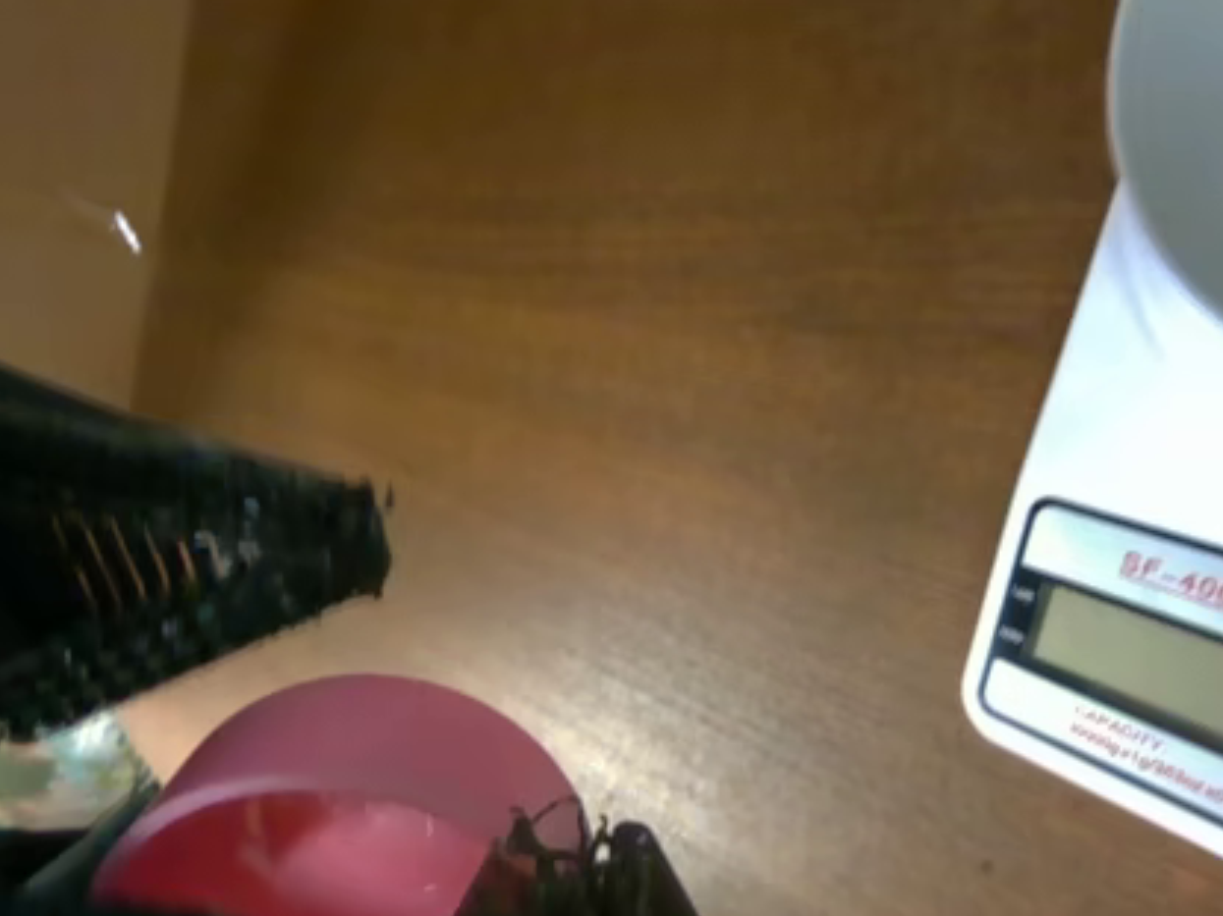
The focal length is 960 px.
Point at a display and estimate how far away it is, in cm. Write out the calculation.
Position in the image: (1168, 667)
Edges: (1144, 705), (1175, 629)
Apparent size = sqrt((1175 - 1144)**2 + (705 - 629)**2) = 82 px
True size ~ 1.8 cm
Depth = focal length * true size / apparent size = 960 * 1.8 / 82 = 21.1 cm
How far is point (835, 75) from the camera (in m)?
0.301
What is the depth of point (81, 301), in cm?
76.4
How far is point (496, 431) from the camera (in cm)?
42.3
